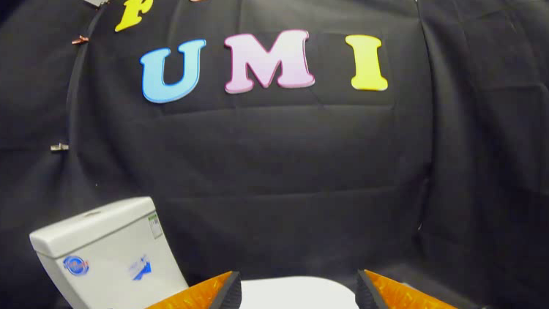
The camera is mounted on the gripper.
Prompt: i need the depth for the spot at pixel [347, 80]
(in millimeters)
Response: 887 mm

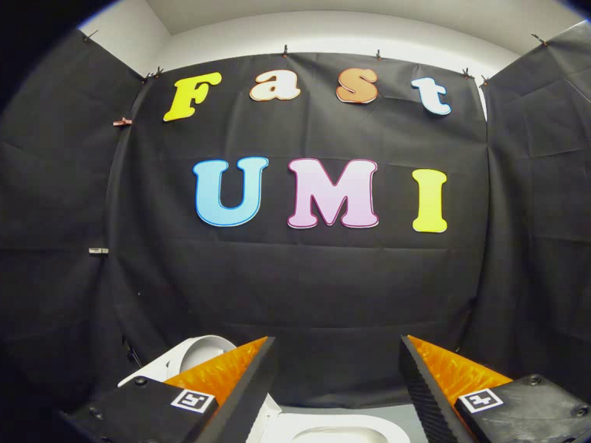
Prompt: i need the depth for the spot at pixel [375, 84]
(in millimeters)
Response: 1025 mm

